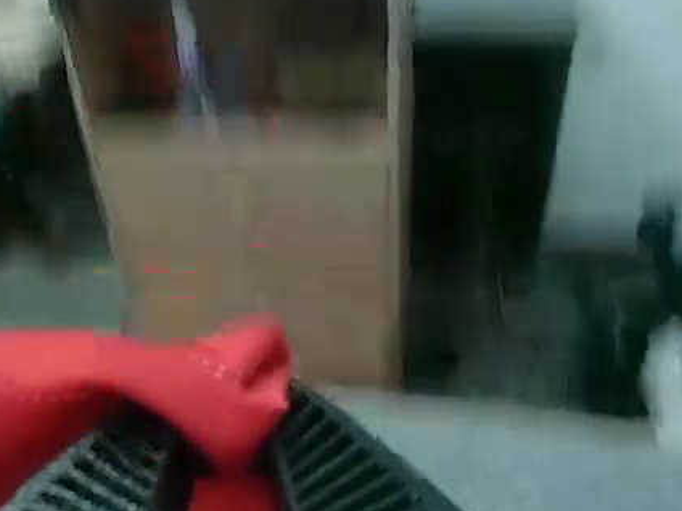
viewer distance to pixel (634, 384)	1.5 metres
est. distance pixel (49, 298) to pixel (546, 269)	1.3 metres
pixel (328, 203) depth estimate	1.3 metres
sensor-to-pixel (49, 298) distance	1.8 metres
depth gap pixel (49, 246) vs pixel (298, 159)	0.8 metres
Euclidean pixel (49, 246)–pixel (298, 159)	1.1 metres
